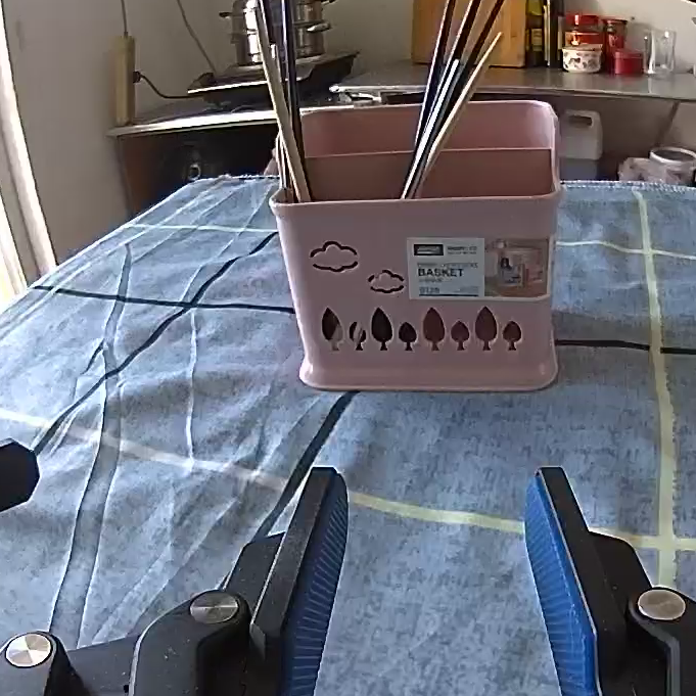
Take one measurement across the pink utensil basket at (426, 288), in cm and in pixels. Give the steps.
True size ≈ 13.6 cm
Opposite edges: (282, 245), (553, 245)
Size in pixels = 553 - 282 = 271 px
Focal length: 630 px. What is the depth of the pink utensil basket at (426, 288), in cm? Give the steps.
Distance from the camera = focal length · true size / size in pixels = 630 · 13.6 / 271 = 31.6 cm
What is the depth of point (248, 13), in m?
1.346
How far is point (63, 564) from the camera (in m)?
0.234
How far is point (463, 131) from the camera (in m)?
0.362
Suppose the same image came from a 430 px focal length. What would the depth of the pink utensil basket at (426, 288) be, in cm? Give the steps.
Distance from the camera = focal length · true size / size in pixels = 430 · 13.6 / 271 = 21.6 cm
